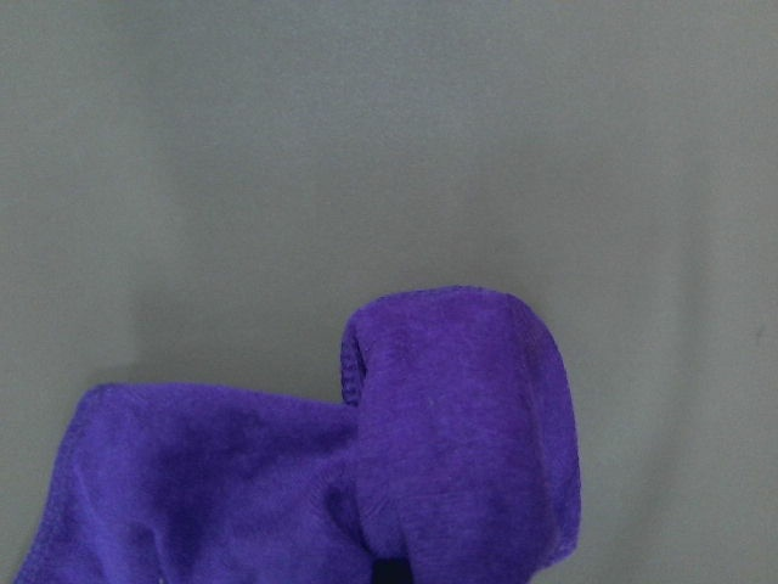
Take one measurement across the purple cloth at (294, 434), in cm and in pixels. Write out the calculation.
Actual size: about 16.2 cm
Edge pixels: (66, 434), (575, 434)
Size in pixels = 575 - 66 = 509 px
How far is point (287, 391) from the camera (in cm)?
18.9
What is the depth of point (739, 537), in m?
0.20
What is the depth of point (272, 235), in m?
0.18
